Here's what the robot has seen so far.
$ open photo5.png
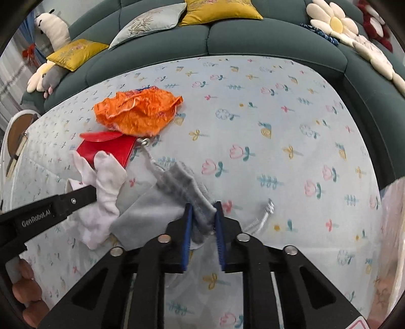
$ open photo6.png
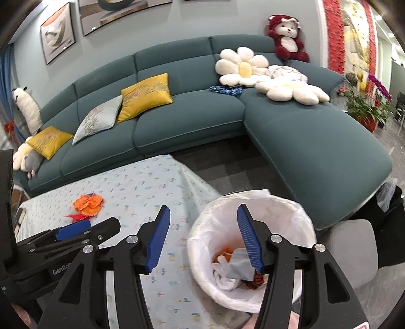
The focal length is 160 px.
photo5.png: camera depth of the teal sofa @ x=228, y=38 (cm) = 45.9
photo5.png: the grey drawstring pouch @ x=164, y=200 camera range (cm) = 12.5
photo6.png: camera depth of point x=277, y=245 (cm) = 6.9
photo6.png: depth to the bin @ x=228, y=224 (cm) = 37.8
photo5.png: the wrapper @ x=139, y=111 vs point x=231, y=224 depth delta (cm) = 6.4
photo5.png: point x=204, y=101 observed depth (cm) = 18.2
